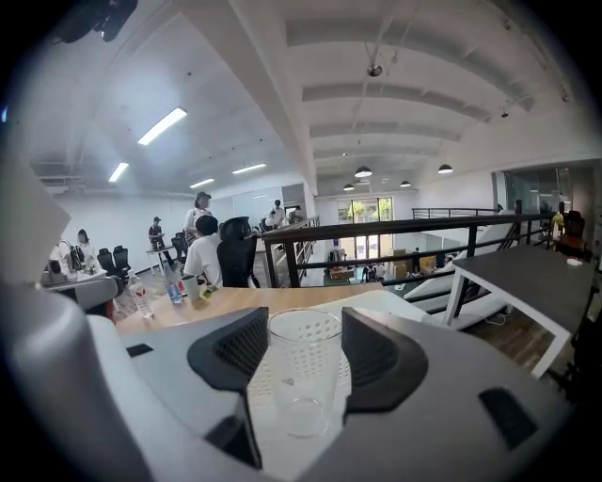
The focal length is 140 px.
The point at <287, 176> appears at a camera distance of 5.15 meters.
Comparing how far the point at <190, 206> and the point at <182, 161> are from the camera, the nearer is the point at <182, 161>.
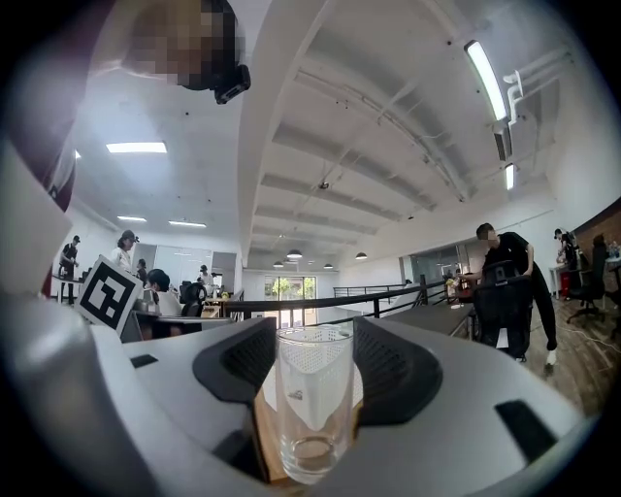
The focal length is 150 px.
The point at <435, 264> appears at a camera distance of 4.78 meters.
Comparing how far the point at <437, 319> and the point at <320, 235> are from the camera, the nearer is the point at <437, 319>.
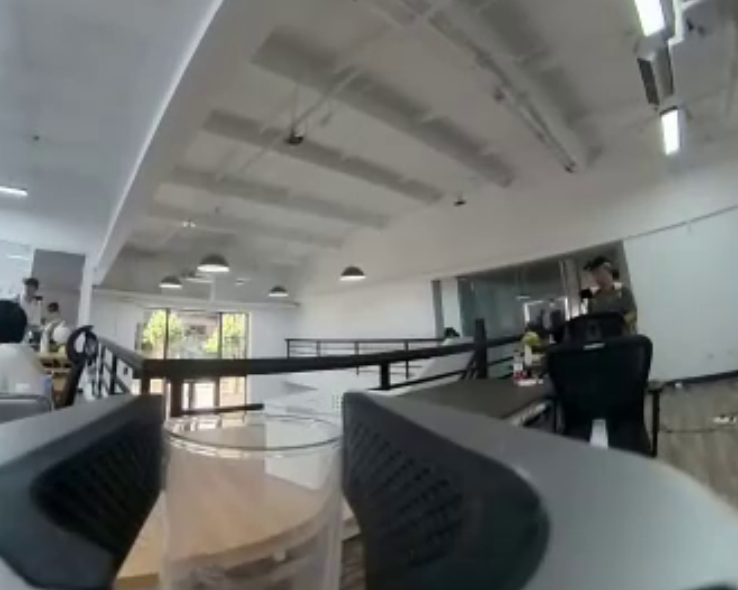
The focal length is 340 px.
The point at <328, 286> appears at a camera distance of 8.05 meters.
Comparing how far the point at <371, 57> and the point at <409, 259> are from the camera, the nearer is the point at <371, 57>.
